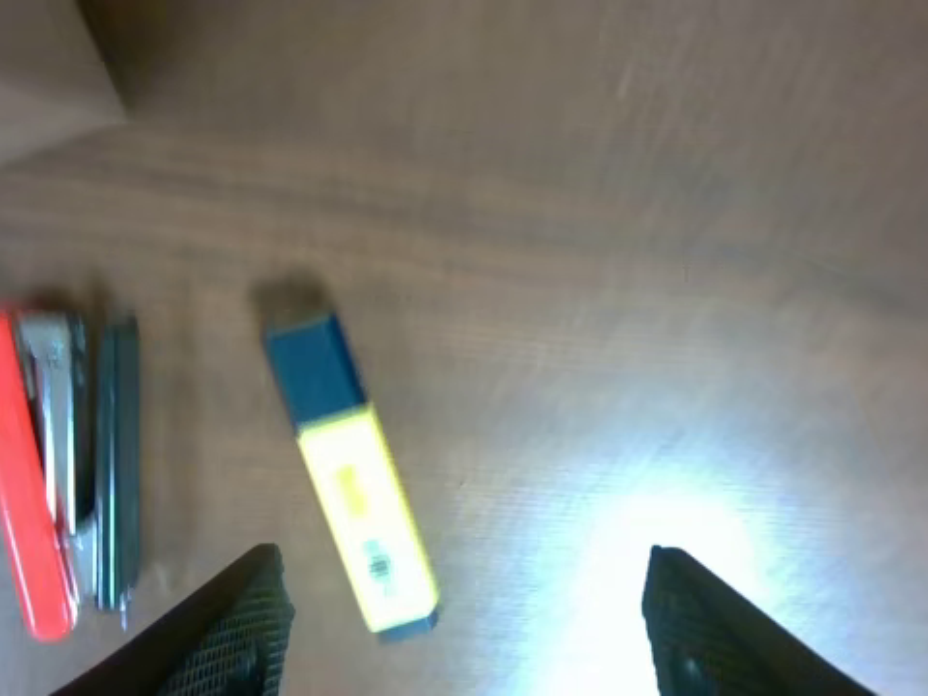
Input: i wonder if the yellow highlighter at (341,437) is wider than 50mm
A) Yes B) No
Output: B
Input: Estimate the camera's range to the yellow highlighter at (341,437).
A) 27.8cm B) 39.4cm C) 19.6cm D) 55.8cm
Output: C
